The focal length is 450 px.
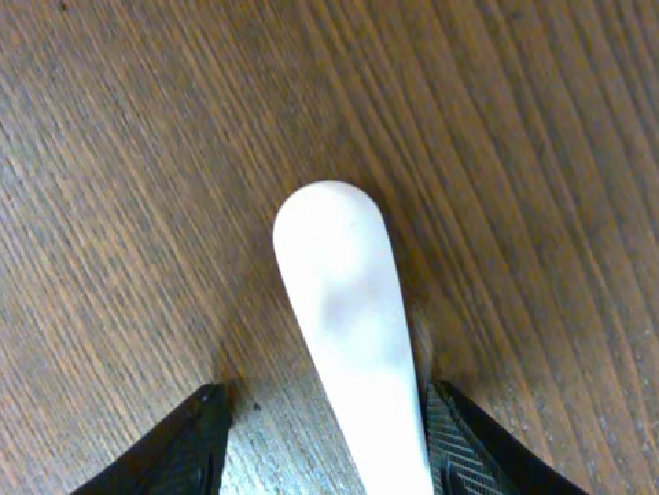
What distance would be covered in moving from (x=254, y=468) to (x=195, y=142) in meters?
0.075

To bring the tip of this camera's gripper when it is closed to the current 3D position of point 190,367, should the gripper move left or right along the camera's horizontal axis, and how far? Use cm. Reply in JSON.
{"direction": "left", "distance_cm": 3.0}

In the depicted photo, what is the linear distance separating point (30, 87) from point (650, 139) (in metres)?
0.131

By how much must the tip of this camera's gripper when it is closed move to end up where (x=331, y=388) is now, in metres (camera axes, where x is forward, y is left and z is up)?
(0.000, -0.001, 0.004)

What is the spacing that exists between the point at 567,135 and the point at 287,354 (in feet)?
0.250

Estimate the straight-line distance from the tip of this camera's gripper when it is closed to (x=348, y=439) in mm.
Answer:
10

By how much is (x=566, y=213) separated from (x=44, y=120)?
0.113 metres

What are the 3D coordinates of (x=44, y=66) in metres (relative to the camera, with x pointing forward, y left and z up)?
(0.092, 0.059, 0.038)

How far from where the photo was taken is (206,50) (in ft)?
0.300

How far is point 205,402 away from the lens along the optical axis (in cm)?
8.2

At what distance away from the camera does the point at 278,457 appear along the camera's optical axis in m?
0.103

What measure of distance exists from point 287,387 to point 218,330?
0.020m

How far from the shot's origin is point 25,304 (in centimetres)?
9.8

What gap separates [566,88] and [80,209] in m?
0.106

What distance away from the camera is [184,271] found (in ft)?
0.319

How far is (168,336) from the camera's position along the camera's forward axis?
99 millimetres

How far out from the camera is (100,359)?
10.0 cm

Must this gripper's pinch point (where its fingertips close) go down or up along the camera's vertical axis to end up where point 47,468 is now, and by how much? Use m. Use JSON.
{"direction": "down", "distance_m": 0.018}

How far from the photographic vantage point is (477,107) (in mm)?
93

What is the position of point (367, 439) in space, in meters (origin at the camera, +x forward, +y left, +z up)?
(0.096, -0.008, -0.042)

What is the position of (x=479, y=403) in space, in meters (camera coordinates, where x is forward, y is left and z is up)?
(0.101, -0.034, -0.036)

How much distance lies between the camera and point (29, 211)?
0.096m
